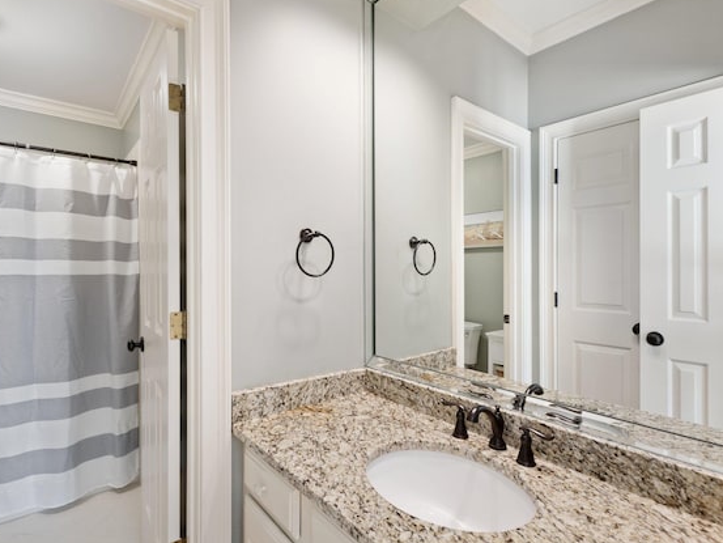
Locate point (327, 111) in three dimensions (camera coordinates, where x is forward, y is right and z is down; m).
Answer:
(1.40, -0.13, -0.58)

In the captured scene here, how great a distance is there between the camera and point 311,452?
99cm

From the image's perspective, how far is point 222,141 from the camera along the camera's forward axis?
1148mm

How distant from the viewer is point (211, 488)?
3.80 ft

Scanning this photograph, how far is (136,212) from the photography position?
2389mm

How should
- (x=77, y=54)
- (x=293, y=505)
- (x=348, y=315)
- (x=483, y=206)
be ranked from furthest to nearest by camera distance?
(x=77, y=54) → (x=348, y=315) → (x=483, y=206) → (x=293, y=505)

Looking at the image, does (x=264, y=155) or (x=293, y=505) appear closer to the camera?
(x=293, y=505)

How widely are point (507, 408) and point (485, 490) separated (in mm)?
219

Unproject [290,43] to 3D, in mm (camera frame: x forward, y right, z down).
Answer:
(1302, -242, -777)

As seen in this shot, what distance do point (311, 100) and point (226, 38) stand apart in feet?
1.07

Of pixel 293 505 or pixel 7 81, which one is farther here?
pixel 7 81

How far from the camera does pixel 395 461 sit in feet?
3.39

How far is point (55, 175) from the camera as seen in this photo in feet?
7.09

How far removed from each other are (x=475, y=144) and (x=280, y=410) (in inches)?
41.6

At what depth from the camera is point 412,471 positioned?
1.04 m

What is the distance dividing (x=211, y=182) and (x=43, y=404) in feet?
6.45

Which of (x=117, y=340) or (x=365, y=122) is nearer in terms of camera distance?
(x=365, y=122)

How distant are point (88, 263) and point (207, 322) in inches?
65.0

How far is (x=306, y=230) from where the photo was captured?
1339 millimetres

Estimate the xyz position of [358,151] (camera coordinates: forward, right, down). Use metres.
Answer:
(1.49, -0.01, -0.47)

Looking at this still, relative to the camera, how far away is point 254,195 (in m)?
1.23

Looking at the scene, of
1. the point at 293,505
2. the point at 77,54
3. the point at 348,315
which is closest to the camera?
the point at 293,505

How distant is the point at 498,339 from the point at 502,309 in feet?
0.32
